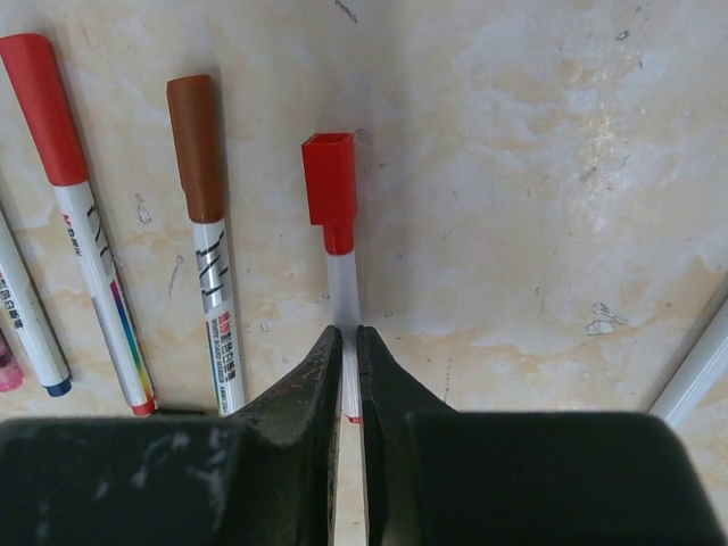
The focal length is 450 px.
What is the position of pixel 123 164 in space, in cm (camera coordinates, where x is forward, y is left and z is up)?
(14.2, 7.7, 3.6)

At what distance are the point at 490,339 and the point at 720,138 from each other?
0.272ft

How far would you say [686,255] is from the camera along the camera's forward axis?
0.13m

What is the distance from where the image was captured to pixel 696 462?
0.16 m

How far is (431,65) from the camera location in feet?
0.38

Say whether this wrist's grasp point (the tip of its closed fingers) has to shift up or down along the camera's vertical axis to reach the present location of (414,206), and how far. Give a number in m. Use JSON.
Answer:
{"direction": "up", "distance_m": 0.041}

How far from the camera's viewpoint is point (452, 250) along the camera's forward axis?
5.41 inches

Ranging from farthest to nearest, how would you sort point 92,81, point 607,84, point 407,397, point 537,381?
point 537,381 > point 92,81 > point 607,84 > point 407,397

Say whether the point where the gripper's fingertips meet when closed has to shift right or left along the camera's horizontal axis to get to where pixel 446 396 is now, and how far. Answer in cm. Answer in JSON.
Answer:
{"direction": "right", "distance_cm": 3.4}

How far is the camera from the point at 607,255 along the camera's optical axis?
0.13m

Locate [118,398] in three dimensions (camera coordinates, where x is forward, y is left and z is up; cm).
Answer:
(19.6, 10.9, -5.4)

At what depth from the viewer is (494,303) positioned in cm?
14.4

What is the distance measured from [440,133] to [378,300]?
0.06 meters

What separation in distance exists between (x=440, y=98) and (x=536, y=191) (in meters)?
0.04

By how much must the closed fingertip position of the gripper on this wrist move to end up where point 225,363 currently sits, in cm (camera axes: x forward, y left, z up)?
(1.4, 4.7, -1.2)

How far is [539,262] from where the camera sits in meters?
0.13

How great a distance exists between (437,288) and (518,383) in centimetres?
4.8

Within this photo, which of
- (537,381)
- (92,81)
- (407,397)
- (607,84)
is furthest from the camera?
(537,381)

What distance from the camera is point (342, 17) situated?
0.369 ft

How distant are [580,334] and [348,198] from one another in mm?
87

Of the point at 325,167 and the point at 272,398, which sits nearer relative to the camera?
the point at 272,398

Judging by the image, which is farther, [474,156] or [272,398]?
[474,156]

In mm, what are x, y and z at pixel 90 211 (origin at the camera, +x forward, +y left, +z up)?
(145, 90, 22)

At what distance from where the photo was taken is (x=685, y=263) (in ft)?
0.42

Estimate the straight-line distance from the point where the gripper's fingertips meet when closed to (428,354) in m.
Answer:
0.03

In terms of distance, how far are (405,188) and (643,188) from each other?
0.07m

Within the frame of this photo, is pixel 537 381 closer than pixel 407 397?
No
